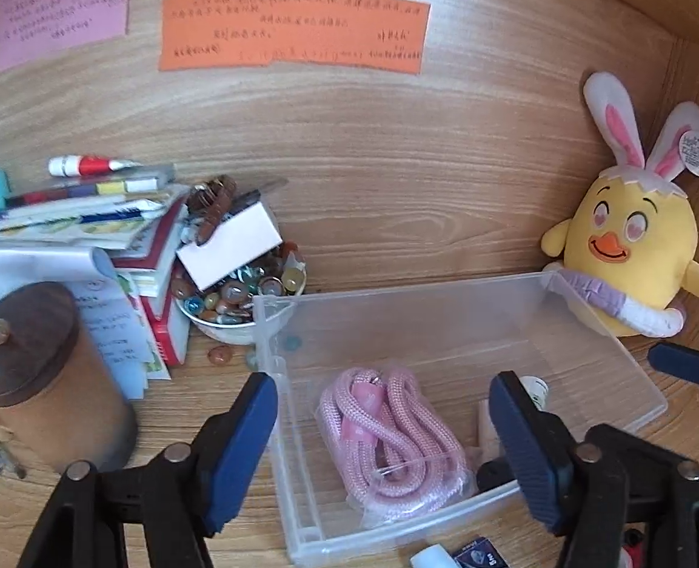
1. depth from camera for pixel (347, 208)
Maybe 33.7 centimeters.
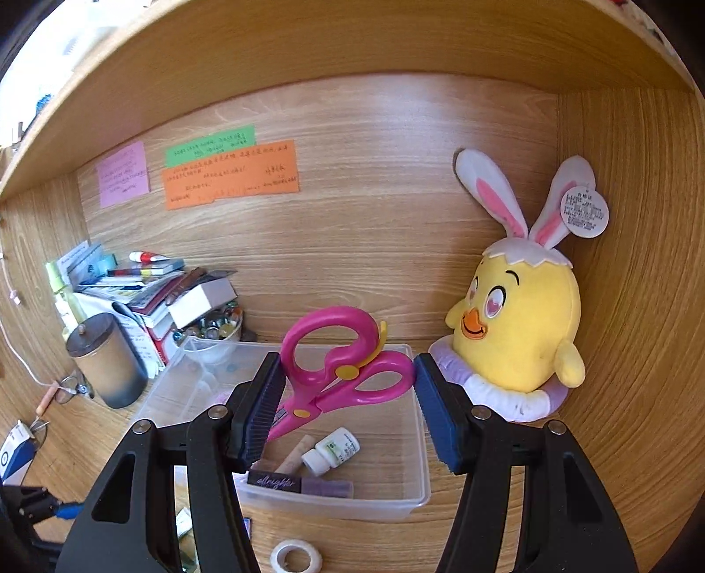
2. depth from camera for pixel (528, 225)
Maybe 27.6 centimeters.
